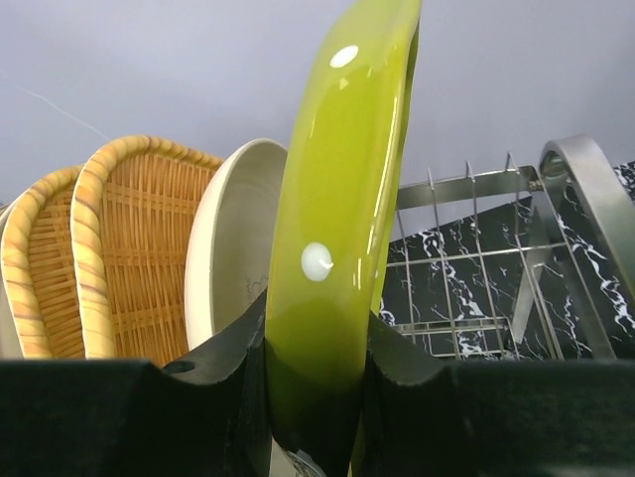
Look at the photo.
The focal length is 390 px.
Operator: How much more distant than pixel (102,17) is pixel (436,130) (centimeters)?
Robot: 18.4
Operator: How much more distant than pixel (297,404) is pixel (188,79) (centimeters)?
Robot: 35.4
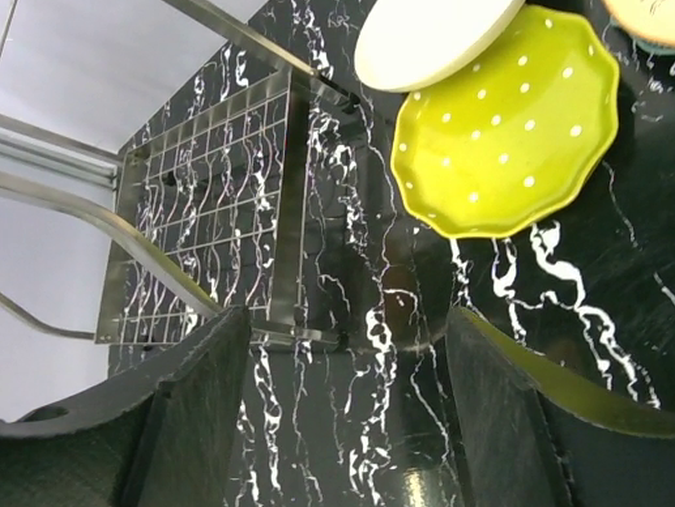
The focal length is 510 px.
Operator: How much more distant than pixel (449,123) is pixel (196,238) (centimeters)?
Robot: 26.8
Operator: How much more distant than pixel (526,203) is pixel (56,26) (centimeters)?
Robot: 34.4
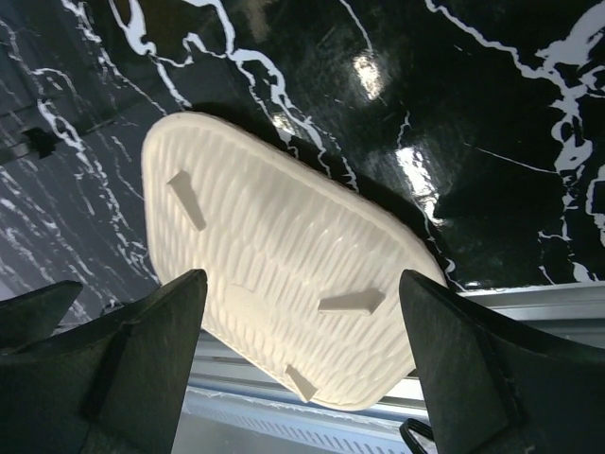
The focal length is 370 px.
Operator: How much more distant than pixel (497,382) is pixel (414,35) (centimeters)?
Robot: 5.0
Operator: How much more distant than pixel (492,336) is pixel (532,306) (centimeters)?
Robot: 8.0
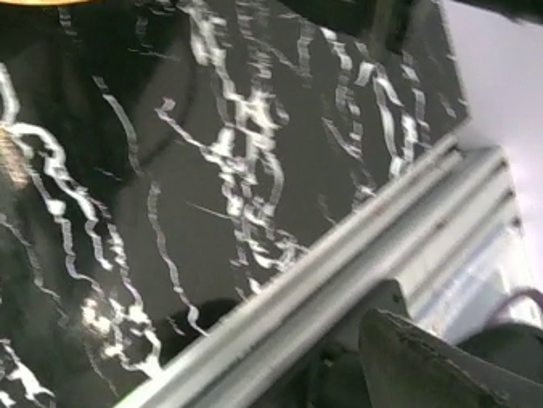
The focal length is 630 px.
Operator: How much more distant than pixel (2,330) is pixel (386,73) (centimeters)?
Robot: 22.4
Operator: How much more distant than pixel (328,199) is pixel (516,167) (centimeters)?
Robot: 17.9
